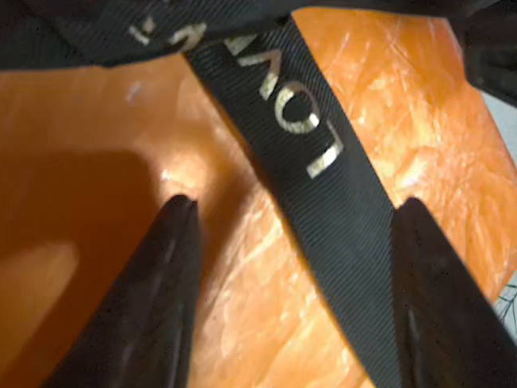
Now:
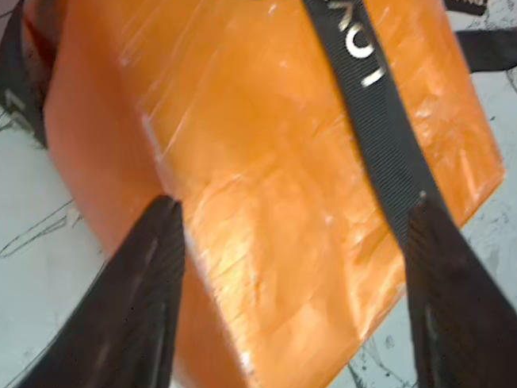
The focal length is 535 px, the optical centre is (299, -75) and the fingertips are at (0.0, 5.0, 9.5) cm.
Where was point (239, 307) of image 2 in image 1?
out of view
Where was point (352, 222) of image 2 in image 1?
out of view
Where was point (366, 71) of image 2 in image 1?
[314, 151]
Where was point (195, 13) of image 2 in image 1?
out of view
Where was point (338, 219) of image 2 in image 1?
out of view
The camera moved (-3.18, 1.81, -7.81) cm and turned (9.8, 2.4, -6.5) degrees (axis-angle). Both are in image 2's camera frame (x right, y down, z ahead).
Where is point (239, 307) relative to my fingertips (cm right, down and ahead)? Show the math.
In image 1: out of view, so can't triangulate
Depth ≈ 14.1 cm
Right of the camera ≈ -1.6 cm
Down from the camera ≈ 9.5 cm
Offset = (right, down, depth) − fingertips = (-1.6, 9.5, 14.1) − (0.0, 5.0, 9.5) = (-1.6, 4.5, 4.6) cm
Would the fingertips close on that exact spot? no
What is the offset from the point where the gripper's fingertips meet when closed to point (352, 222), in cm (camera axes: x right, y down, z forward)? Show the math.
In image 1: out of view, so can't triangulate
Depth ≈ 17.0 cm
Right of the camera ≈ 1.7 cm
Down from the camera ≈ 8.9 cm
Offset = (right, down, depth) − fingertips = (1.7, 8.9, 17.0) − (0.0, 5.0, 9.5) = (1.7, 3.9, 7.5) cm
Would the fingertips close on that exact spot? no
